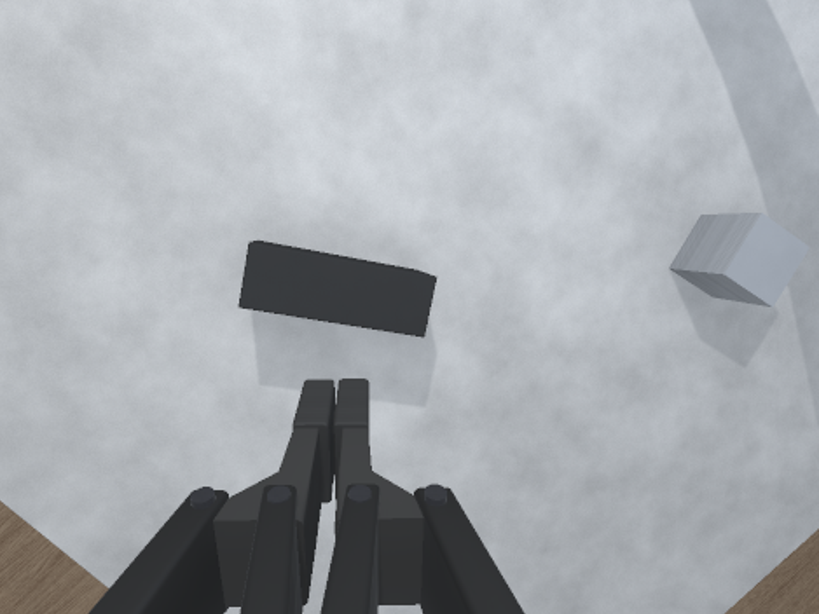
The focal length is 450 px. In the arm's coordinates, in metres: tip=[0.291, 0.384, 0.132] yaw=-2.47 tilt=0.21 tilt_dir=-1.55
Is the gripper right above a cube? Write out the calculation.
Cube: at (739, 257)
Spot straight below the gripper: (321, 317)
Gap right in the picture ≈ 0.262 m
Gap up in the picture ≈ 0.039 m
Picture right, in the arm's axes = (cos(yaw), sin(yaw)) = (cos(-2.47), sin(-2.47)) = (-0.783, -0.622)
Picture up, in the arm's axes = (-sin(yaw), cos(yaw)) = (0.622, -0.783)
Move = gap right × picture right + gap up × picture up = 0.262 × (-0.783, -0.622) + 0.039 × (0.622, -0.783) = (-0.181, -0.194) m
Goal = tip + move = (0.291, 0.384) + (-0.181, -0.194) = (0.110, 0.190) m
Length of the move = √((-0.181)² + (-0.194)²) = 0.265 m
Lined up (within 0.02 m)? 0.265 ≥ 0.02, so no
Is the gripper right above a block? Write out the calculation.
Block: at (336, 288)
Spot straight below the gripper: (321, 317)
Gap right in the picture ≈ 0.007 m
Gap up in the picture ≈ 0.025 m
Picture right, in the arm's axes = (cos(yaw), sin(yaw)) = (cos(-2.47), sin(-2.47)) = (-0.783, -0.622)
Picture up, in the arm's axes = (-sin(yaw), cos(yaw)) = (0.622, -0.783)
Move = gap right × picture right + gap up × picture up = 0.007 × (-0.783, -0.622) + 0.025 × (0.622, -0.783) = (0.010, -0.024) m
Goal = tip + move = (0.291, 0.384) + (0.010, -0.024) = (0.301, 0.360) m
Length of the move = √(0.010² + (-0.024)²) = 0.026 m
Lined up (within 0.02 m)? 0.026 ≥ 0.02, so no
